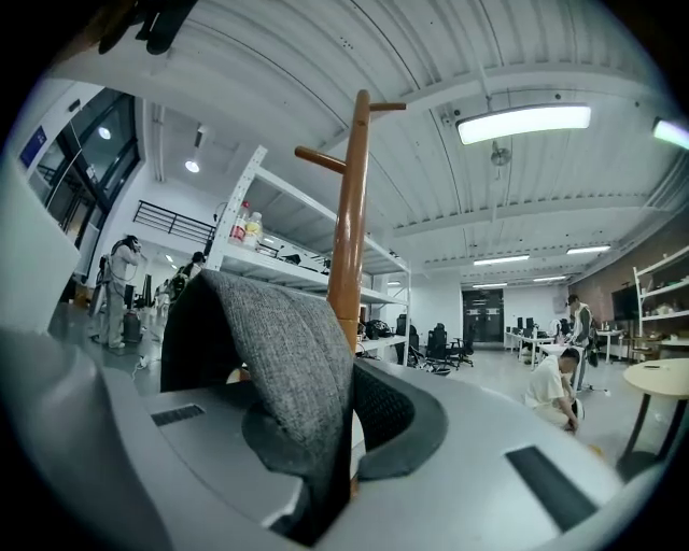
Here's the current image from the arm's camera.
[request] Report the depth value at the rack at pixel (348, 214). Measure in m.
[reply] 0.16
